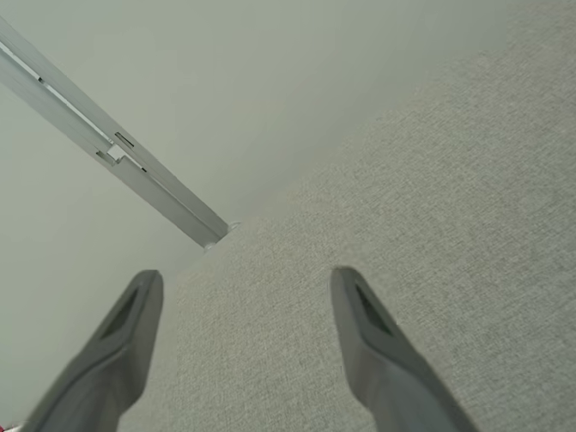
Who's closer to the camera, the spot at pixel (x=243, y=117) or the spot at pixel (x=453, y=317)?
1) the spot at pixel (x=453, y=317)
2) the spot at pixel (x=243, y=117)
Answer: 1)
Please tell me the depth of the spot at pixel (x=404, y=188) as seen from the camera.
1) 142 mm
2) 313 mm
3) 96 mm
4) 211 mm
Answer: 2)
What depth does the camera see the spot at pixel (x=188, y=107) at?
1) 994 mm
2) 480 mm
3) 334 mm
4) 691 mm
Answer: 4)
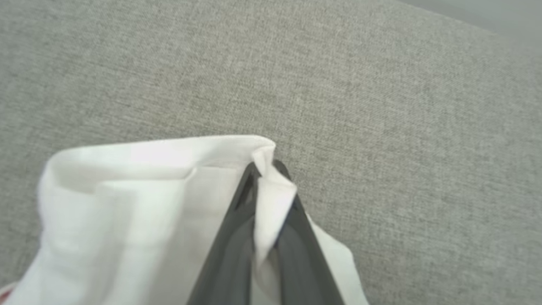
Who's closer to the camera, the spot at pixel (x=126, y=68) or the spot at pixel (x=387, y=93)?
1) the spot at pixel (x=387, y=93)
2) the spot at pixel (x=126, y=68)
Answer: 2)
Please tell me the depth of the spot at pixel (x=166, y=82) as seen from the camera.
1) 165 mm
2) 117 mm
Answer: 2)
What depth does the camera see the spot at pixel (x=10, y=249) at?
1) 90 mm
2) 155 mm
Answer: 1)
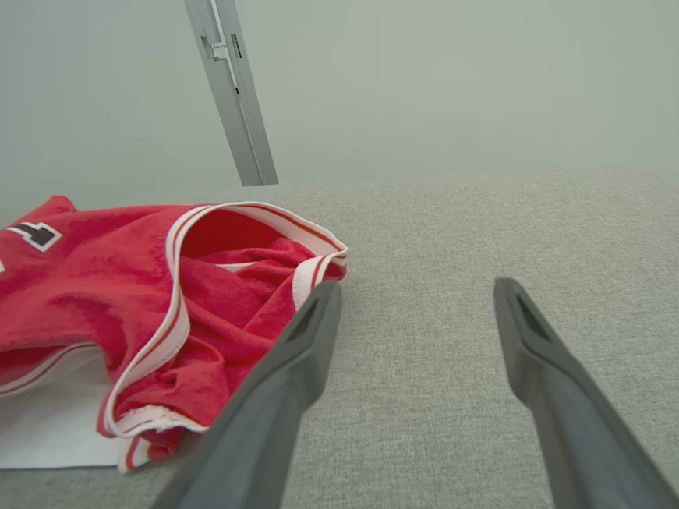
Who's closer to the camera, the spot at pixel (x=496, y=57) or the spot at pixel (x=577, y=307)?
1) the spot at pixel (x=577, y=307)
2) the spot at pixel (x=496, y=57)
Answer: 1)
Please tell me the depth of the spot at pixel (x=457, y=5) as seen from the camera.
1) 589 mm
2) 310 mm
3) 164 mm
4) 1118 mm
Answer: 1)
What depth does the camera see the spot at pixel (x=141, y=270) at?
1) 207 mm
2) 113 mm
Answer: 1)
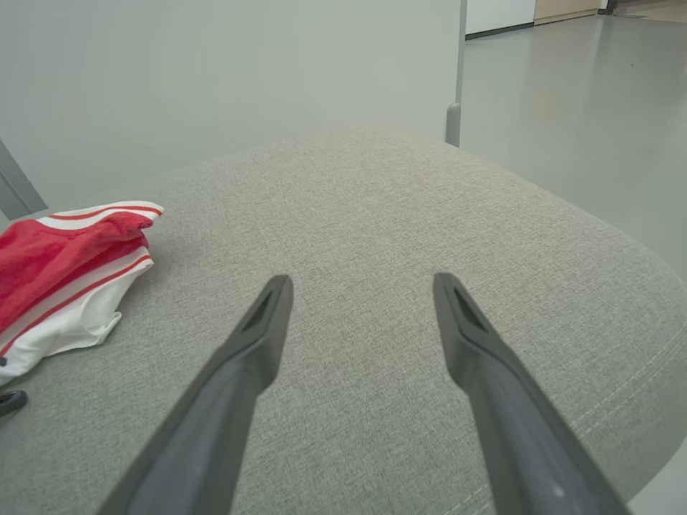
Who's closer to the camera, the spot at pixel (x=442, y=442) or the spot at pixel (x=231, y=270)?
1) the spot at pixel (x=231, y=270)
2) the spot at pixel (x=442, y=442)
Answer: 2)
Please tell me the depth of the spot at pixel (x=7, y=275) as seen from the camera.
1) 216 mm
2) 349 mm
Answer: 1)
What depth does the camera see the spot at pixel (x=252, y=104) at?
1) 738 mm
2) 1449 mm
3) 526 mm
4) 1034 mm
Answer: 1)
